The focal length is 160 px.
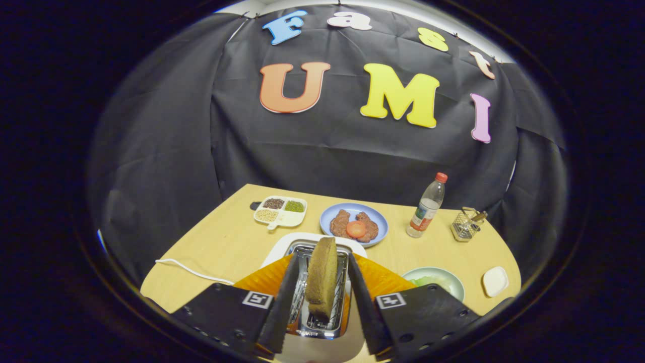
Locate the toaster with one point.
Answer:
(314, 323)

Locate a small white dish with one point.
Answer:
(495, 281)

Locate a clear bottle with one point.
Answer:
(427, 206)

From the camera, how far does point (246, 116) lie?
62.9 cm

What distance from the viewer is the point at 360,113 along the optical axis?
2.061 ft

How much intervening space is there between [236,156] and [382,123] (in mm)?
720

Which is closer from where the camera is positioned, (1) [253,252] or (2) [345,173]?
(1) [253,252]

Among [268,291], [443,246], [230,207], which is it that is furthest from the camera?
[230,207]

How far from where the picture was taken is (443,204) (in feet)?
2.44

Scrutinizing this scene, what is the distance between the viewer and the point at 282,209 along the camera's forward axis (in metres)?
0.51

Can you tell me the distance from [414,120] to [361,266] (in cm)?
73.9

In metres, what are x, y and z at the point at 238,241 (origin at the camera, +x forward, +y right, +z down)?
(0.368, -0.242, 0.175)

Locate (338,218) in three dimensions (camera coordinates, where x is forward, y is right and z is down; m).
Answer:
(0.496, 0.036, 0.118)

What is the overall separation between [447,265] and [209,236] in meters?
0.69

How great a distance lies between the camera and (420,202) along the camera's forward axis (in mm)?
414

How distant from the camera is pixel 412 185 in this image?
718mm

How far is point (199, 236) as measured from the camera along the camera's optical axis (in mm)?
344

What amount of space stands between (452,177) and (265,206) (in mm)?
895

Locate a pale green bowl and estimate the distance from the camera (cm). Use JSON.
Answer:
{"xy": [443, 279], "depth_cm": 24.3}

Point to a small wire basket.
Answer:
[466, 225]

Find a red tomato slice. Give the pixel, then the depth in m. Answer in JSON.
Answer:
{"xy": [356, 229], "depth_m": 0.434}

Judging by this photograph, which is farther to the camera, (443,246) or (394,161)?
(394,161)

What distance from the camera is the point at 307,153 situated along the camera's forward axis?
712 mm
